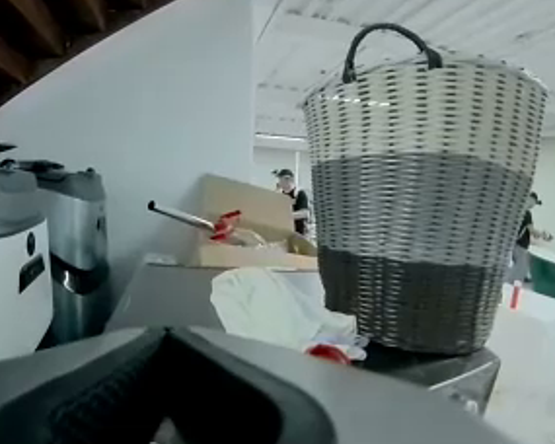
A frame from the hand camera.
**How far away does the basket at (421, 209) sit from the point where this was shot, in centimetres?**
about 42.9 cm

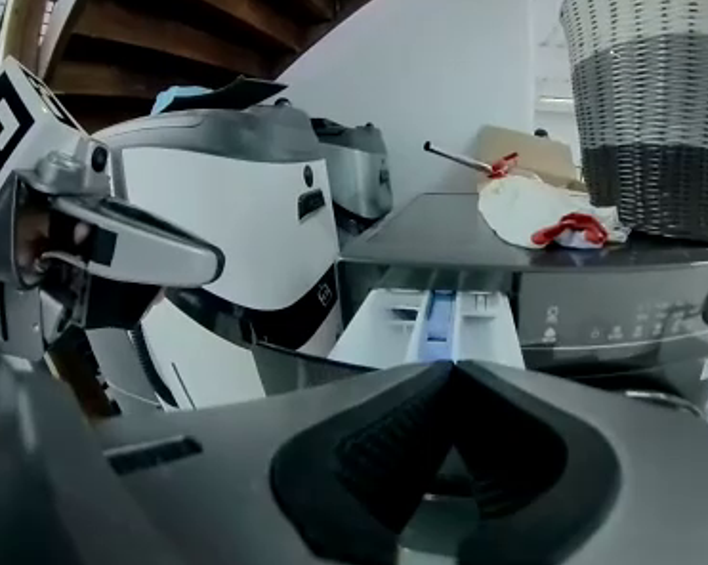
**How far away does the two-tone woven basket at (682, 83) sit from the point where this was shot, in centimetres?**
about 14.0 cm

